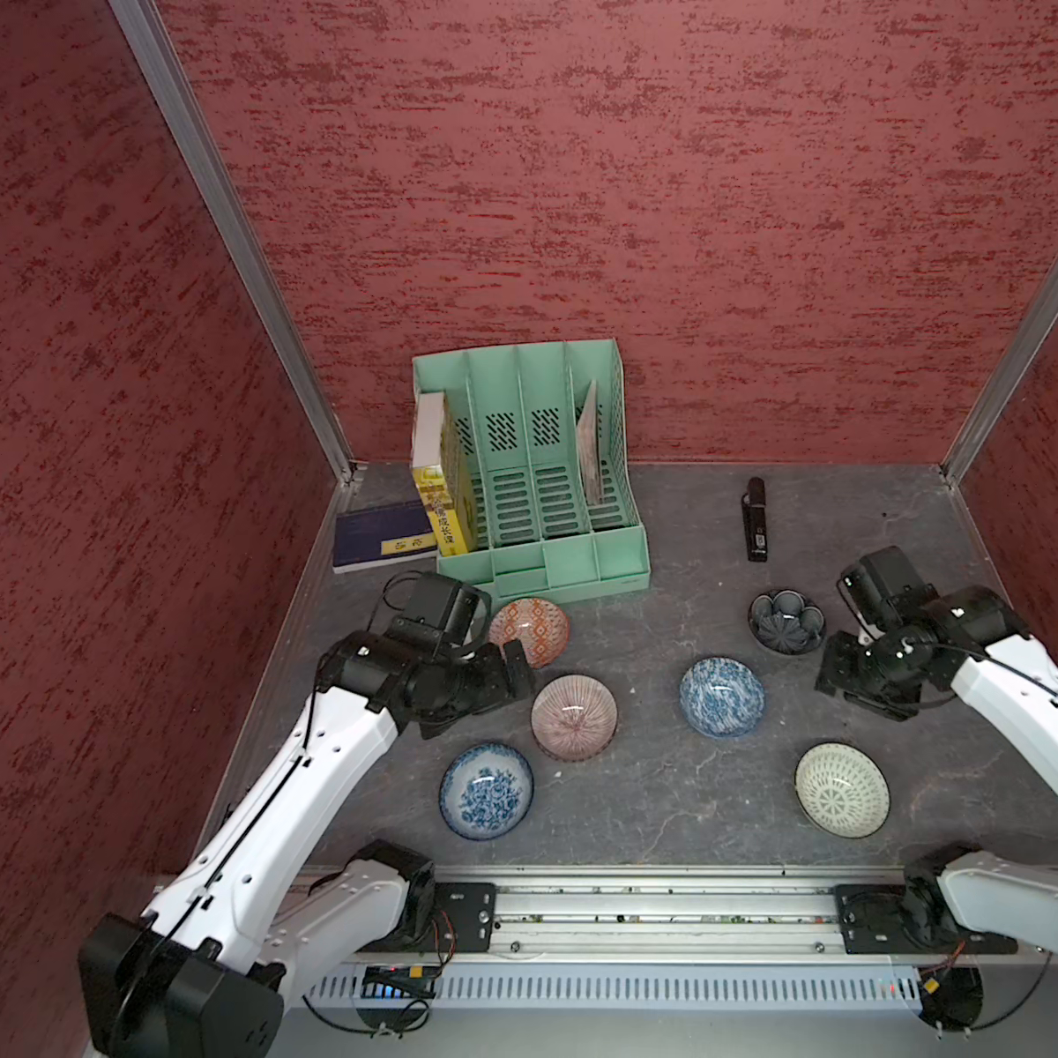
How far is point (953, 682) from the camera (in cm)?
53.6
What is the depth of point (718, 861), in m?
0.801
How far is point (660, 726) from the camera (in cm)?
91.3
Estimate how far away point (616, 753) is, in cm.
88.2
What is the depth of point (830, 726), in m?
0.915
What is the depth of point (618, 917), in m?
0.767
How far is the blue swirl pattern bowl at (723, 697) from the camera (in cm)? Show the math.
Edge pixels: (679, 697), (767, 697)
Real size ≈ 12.3 cm
Apparent size = 767 − 679 = 88 px
Focal length ≈ 640 px
Depth = focal length × real size / apparent size = 640 × 12.3 / 88 = 89.5 cm
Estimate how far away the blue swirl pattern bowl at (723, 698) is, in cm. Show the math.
Edge pixels: (723, 658), (723, 737)
Real size ≈ 10.9 cm
Apparent size = 737 − 658 = 79 px
Depth = focal length × real size / apparent size = 640 × 10.9 / 79 = 88.3 cm
